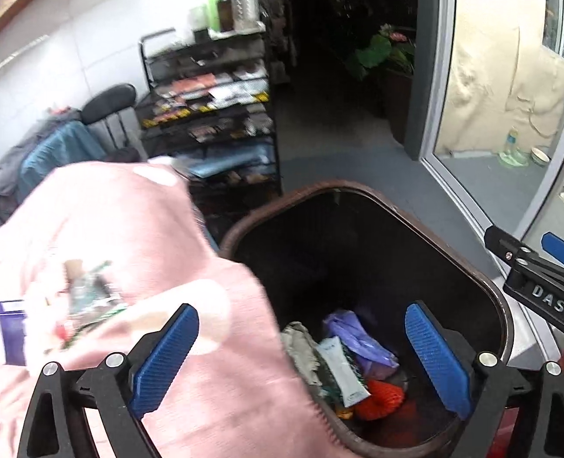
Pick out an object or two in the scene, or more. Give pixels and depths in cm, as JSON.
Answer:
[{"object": "bin", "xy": [450, 254], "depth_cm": 23.9}, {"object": "milk carton", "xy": [343, 366], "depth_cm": 37.7}]

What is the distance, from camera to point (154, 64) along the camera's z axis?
56.4 cm

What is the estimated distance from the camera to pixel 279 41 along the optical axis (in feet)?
8.191

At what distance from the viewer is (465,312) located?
0.238 m

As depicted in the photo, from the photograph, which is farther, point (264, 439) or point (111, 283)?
point (111, 283)

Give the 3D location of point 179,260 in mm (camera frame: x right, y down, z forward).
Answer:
(-95, 29, 234)

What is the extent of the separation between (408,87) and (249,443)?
1904 millimetres

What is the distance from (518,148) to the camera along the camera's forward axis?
4.450 feet

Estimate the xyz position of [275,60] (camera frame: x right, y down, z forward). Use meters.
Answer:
(-0.104, -1.929, 2.633)

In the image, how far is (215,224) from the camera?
31.05 inches

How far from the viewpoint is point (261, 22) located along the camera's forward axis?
1.751 ft

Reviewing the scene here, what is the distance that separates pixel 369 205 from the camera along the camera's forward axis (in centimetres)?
31.9

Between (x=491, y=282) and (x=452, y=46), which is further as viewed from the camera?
(x=452, y=46)

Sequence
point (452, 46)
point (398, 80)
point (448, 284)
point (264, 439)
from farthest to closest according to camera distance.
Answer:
point (398, 80)
point (452, 46)
point (448, 284)
point (264, 439)

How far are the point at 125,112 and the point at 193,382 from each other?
1.269 metres

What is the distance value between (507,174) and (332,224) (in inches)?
66.13

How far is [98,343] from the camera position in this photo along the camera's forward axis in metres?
0.128

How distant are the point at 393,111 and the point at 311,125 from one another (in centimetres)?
64.9
